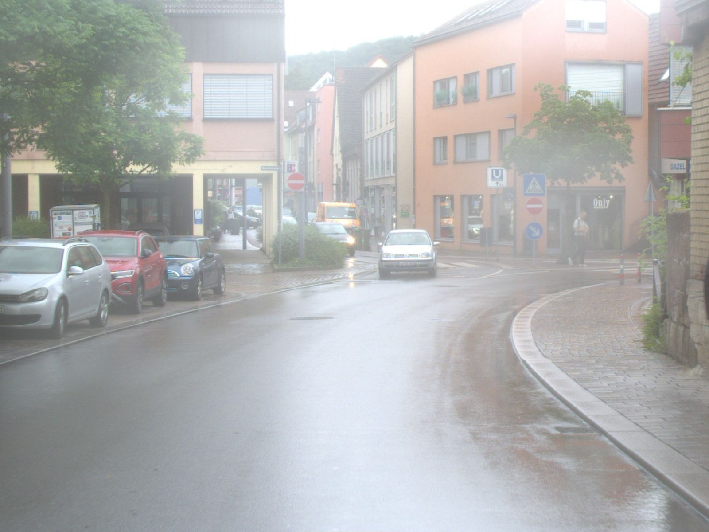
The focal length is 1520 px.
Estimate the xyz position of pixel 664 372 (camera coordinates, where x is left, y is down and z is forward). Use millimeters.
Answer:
(-3306, 1127, 16195)

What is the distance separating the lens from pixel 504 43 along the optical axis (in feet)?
226

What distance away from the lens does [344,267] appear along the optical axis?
164 ft

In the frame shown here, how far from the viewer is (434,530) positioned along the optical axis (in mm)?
7914

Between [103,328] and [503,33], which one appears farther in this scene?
[503,33]

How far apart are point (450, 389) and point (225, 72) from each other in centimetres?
3754

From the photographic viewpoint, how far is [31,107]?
1954 cm

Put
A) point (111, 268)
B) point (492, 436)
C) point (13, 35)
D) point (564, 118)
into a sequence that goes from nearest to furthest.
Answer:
point (492, 436), point (13, 35), point (111, 268), point (564, 118)

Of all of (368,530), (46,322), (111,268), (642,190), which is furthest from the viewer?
(642,190)

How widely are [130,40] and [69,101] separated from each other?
18.0 feet

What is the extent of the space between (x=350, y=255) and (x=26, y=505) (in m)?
42.1

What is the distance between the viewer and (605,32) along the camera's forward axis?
66.1 meters

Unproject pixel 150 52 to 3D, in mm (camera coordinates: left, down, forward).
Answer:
(2620, -2728, 19543)

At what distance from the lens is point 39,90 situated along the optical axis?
889 inches

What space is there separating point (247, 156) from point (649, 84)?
74.5 feet

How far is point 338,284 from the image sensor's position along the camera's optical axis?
50.3 m

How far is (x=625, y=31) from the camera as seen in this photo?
66433mm

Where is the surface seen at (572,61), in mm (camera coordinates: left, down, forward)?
(-9454, -8792, 65716)

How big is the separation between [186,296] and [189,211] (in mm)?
24898

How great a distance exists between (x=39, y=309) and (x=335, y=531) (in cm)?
1495

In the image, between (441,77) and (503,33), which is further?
(441,77)

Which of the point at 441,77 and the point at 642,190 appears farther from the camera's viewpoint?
the point at 441,77

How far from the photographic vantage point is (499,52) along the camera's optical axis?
69.5 m
